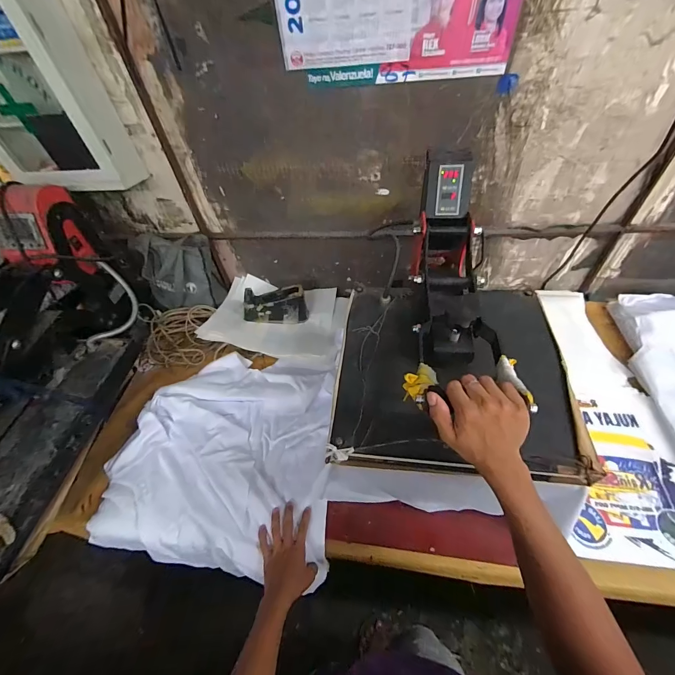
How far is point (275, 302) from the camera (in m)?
1.03
